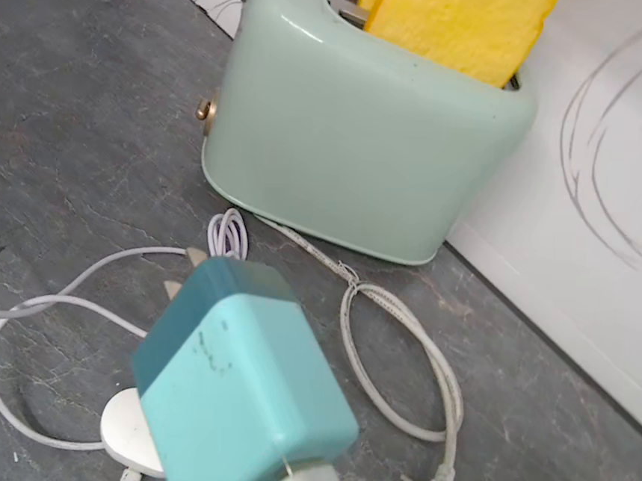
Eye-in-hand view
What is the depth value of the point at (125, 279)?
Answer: Around 36.1 centimetres
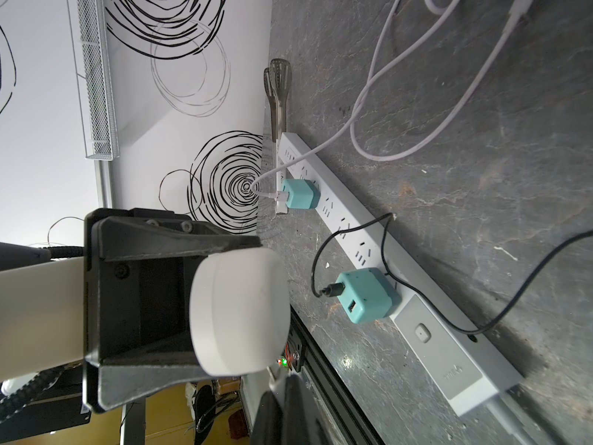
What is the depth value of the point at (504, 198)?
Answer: Around 19.9 centimetres
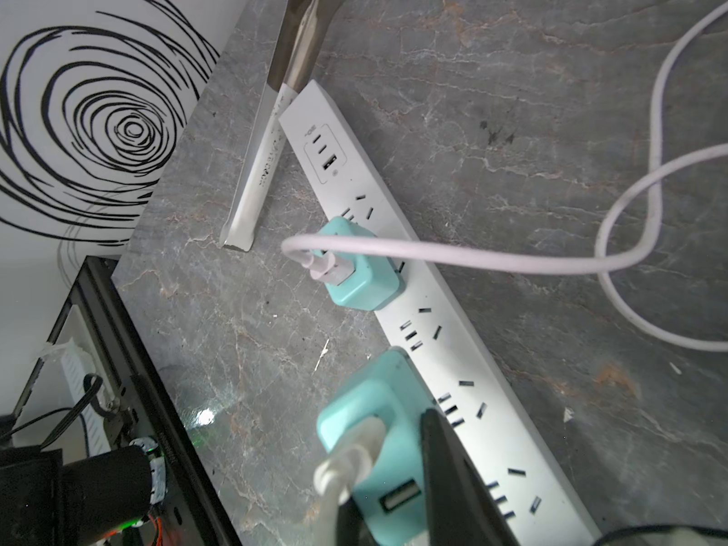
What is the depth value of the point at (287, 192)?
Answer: Around 29.7 centimetres
